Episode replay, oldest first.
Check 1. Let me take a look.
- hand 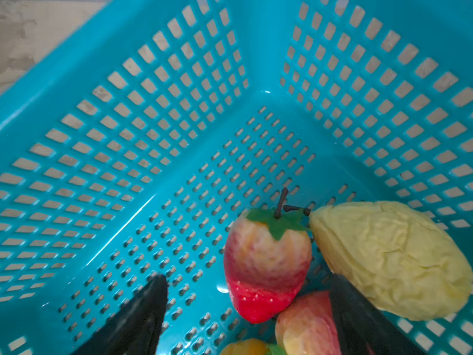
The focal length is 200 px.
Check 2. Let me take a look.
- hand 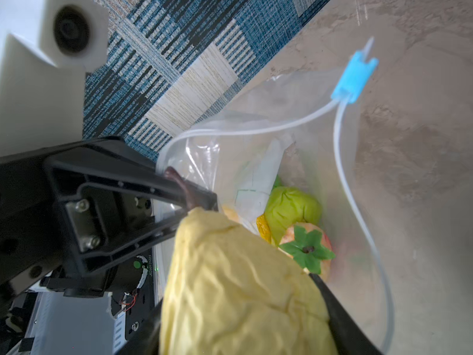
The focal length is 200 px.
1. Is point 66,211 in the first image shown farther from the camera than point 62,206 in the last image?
yes
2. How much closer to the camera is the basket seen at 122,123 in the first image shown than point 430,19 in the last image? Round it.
14 cm
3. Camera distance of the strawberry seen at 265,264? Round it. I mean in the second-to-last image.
approximately 12 cm
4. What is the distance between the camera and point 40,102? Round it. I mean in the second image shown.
approximately 11 cm
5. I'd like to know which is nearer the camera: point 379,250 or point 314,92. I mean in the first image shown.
point 379,250
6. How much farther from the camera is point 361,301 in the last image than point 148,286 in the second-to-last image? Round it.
11 cm
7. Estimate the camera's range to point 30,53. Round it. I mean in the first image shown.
approximately 25 cm
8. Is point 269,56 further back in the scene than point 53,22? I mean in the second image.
yes
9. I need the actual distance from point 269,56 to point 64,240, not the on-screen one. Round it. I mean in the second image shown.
approximately 59 cm
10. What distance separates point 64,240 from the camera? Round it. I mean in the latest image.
approximately 11 cm
